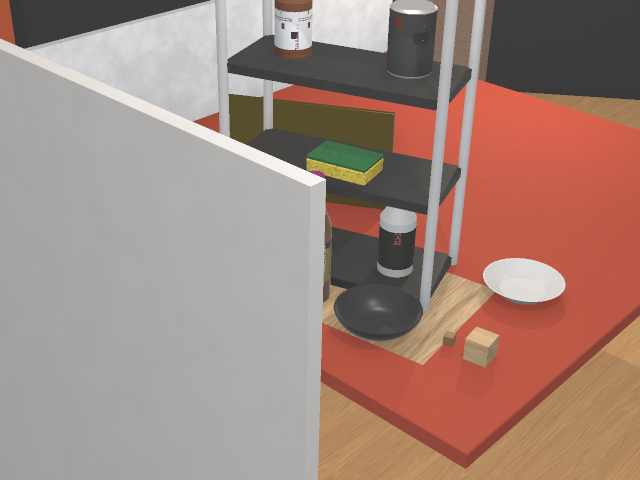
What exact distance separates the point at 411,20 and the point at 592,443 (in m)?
1.296

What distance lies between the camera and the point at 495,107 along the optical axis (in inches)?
94.57

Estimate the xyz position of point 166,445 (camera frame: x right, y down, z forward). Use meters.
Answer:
(-0.189, 0.254, 1.173)

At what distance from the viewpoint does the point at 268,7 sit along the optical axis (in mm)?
1651

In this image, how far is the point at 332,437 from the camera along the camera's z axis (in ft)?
7.545

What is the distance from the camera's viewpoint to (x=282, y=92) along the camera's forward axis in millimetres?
2459

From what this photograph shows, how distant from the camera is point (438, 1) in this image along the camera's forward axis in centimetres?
403.5

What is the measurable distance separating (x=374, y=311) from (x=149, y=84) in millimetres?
865

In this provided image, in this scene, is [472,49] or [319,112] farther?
[319,112]

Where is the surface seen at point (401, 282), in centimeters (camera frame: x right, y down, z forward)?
(14.2, 7.4, 165.4)

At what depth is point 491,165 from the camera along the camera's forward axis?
6.917 ft

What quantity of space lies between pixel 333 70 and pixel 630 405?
1373mm

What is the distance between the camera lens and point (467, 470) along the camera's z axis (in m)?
2.213

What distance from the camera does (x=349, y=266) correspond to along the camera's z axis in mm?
1696

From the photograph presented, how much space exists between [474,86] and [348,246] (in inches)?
15.12

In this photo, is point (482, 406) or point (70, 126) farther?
point (482, 406)

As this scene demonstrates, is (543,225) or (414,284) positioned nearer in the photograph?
(414,284)
